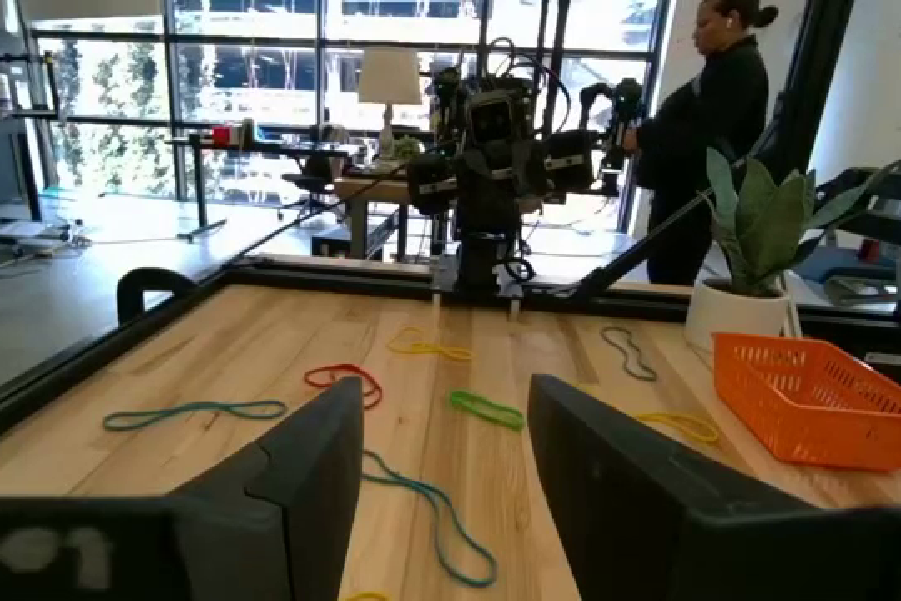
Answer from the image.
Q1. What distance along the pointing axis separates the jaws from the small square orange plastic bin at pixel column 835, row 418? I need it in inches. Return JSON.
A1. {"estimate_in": 9.8}

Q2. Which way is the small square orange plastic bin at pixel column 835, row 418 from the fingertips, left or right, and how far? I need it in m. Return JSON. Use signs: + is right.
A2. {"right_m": 0.311}

